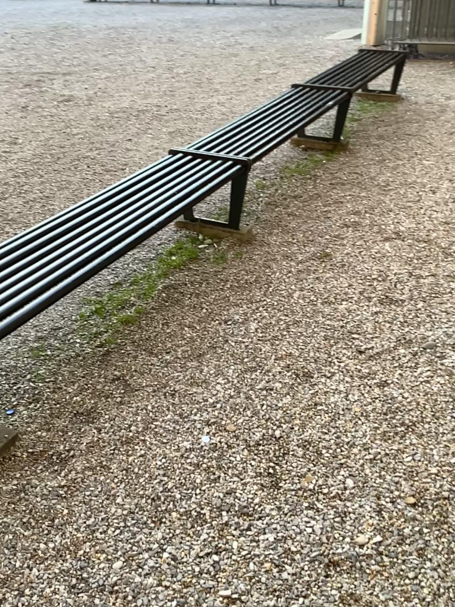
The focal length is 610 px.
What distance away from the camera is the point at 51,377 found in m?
2.56

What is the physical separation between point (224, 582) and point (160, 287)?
1733 mm

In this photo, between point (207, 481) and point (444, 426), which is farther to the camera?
point (444, 426)

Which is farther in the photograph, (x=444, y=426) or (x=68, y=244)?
(x=68, y=244)

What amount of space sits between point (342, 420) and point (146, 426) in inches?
28.9

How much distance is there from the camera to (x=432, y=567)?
1.78 meters

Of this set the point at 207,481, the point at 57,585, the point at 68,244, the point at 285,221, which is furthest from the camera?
the point at 285,221

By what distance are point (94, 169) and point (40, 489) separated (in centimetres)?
313

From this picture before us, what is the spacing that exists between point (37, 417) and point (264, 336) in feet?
3.42

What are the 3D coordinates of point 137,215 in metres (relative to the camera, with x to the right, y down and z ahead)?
(-0.42, -0.41, 2.82)

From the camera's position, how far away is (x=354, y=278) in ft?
10.6

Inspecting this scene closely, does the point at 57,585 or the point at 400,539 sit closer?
the point at 57,585

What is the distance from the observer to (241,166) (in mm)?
3525

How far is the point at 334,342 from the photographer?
2744 millimetres

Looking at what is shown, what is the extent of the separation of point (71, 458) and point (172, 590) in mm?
643

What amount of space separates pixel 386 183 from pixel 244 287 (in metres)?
1.86

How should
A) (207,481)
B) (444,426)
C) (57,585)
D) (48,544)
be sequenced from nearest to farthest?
(57,585) → (48,544) → (207,481) → (444,426)

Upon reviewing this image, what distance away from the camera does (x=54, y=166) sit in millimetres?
4700

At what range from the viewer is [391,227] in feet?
12.5

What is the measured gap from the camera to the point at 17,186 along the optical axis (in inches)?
174

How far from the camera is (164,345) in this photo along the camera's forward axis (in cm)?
274

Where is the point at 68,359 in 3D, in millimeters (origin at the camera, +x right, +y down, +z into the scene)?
(-692, 245, 2665)

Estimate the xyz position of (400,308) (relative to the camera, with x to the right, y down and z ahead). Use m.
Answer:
(0.85, 0.02, 2.99)
